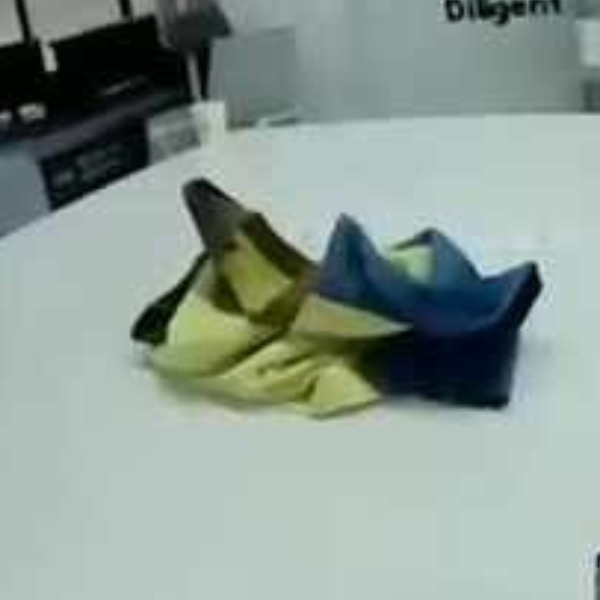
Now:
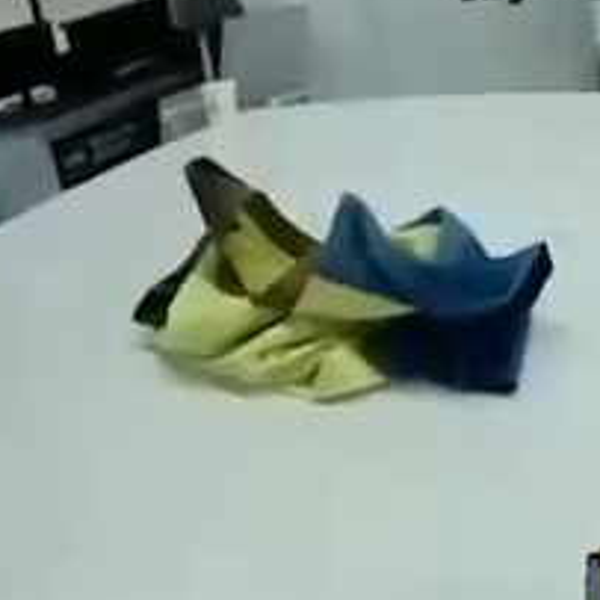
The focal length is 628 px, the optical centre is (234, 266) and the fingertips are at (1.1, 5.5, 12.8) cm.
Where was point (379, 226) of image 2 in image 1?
[374, 247]
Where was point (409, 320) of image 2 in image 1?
[403, 338]
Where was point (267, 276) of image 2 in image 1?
[264, 295]
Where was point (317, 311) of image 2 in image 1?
[314, 329]
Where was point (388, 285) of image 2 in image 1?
[383, 304]
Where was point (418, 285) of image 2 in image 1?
[412, 304]
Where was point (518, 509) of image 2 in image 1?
[513, 519]
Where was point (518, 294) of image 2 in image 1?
[508, 312]
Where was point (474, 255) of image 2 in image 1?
[466, 275]
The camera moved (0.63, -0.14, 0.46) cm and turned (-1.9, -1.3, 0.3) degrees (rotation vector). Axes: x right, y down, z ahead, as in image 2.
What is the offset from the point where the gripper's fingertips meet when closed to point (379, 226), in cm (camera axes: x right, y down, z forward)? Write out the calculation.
In image 1: (374, 247)
Lens distortion: small
With the camera's turn undone = (374, 247) rotated by (1.9, 1.3, -0.3) degrees = (389, 225)
Disparity in x = 389 - 379 = 10 px
Pixels from centre = 389 - 234 = 155 px
Depth = (focal length * move right - pixels from centre * move ahead) / disparity = (628 * 0.63 - 155 * 0.46) / 10 = (395.64 - 71.3) / 10 = 324.34 / 10 = 32.4 cm
Right of the camera = (x - centre x) * depth / focal length = (379 - 234) * 32.4 / 628 = 7.5 cm
Down from the camera = (y - centre y) * depth / focal length = (226 - 266) * 32.4 / 628 = -2.1 cm
Offset = (right, down, depth) - fingertips = (7.5, -2.1, 32.4) - (1.1, 5.5, 12.8) = (6.4, -7.6, 19.6) cm
Is that point where the fingertips would close? no
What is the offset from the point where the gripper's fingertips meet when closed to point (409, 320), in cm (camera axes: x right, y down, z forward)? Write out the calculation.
In image 1: (403, 338)
Lens distortion: small
With the camera's turn undone = (403, 338) rotated by (1.9, 1.3, -0.3) degrees = (418, 316)
Disparity in x = 418 - 409 = 9 px, too small to triangulate
Depth ≈ 32.7 cm
Right of the camera ≈ 9.4 cm
Down from the camera ≈ 2.9 cm
Offset = (right, down, depth) - fingertips = (9.4, 2.9, 32.7) - (1.1, 5.5, 12.8) = (8.3, -2.6, 19.9) cm
Is that point where the fingertips would close? no
